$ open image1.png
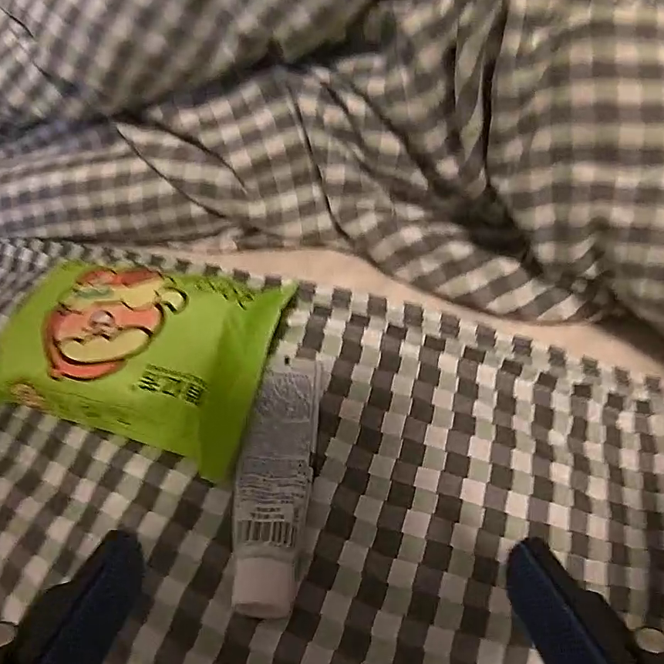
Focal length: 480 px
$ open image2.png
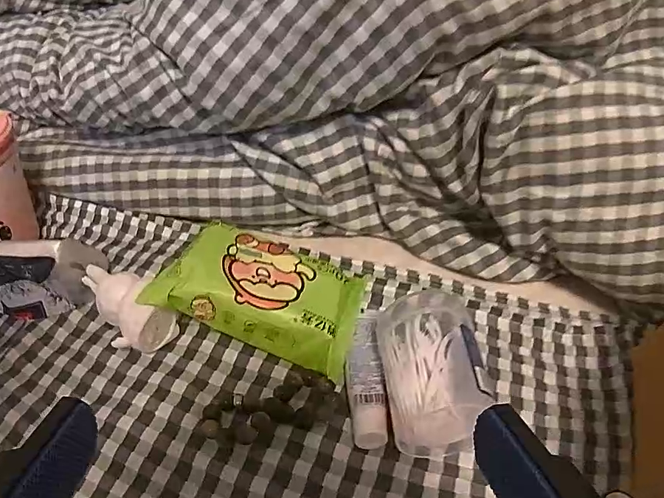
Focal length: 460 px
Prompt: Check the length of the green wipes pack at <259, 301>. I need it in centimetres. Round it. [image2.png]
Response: 13 cm.

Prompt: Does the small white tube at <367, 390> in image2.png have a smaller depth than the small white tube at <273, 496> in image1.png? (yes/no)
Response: No.

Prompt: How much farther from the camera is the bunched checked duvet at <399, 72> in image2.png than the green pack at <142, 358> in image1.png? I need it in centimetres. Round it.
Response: 13 cm.

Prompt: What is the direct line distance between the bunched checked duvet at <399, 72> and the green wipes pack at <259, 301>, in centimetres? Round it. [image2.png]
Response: 19 cm.

